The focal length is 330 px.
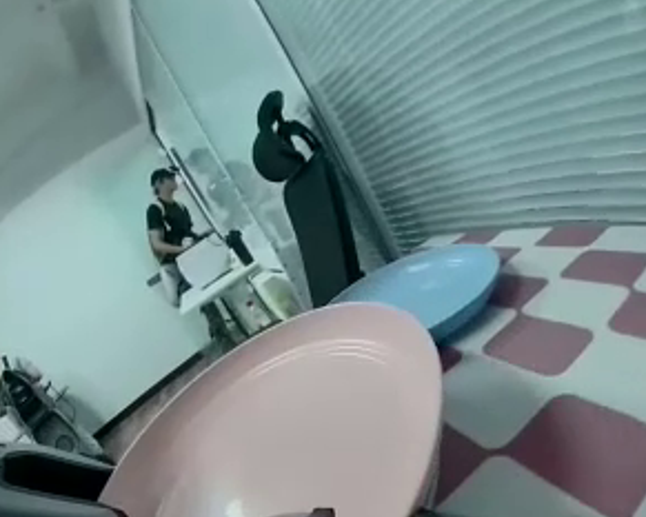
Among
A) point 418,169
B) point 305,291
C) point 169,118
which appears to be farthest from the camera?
point 169,118

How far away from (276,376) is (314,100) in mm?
760

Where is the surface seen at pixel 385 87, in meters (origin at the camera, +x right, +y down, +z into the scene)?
(0.112, -0.337, 0.642)

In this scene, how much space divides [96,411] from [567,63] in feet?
14.716

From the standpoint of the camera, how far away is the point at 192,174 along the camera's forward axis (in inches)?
111.54

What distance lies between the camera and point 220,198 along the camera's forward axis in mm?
2361

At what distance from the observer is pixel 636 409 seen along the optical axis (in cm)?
13.2

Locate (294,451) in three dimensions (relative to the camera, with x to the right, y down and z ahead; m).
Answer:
(-0.021, 0.116, 0.182)

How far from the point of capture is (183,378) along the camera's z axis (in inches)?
135.33

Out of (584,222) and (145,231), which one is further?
(145,231)

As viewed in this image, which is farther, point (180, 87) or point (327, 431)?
point (180, 87)

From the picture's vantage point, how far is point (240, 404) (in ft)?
0.772

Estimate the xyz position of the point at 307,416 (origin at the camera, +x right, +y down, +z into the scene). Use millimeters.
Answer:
(-12, 99, 197)

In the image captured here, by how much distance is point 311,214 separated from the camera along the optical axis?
840 mm

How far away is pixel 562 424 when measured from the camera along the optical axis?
15.4 cm

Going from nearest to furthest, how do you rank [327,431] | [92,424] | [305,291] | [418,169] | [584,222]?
[327,431], [584,222], [418,169], [305,291], [92,424]

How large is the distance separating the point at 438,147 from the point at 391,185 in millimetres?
192

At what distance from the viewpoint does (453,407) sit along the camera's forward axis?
0.220 meters

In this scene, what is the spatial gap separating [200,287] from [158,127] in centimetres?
190.6

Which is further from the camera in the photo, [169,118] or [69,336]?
[69,336]

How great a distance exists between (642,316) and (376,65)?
618 mm

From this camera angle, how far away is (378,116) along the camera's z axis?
0.701 metres

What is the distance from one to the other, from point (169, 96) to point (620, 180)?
230.2 cm
